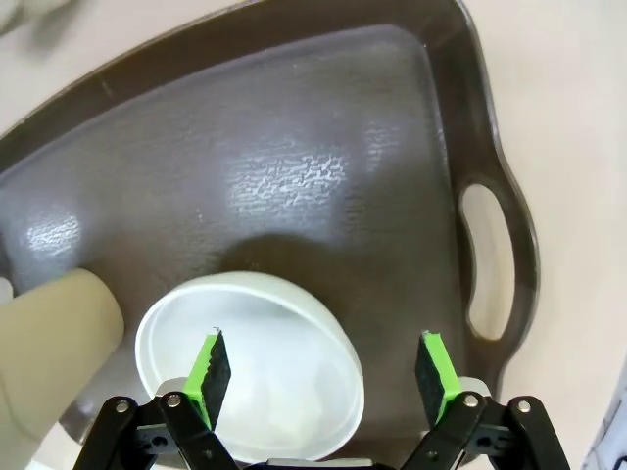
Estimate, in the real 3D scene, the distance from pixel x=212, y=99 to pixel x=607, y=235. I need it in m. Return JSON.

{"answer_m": 0.239}

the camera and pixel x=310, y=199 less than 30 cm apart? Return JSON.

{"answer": true}

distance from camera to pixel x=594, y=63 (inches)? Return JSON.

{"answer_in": 5.2}

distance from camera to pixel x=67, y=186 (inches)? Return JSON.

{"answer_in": 7.6}

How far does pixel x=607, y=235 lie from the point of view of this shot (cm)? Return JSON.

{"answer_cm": 16.2}

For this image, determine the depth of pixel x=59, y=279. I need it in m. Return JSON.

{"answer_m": 0.193}

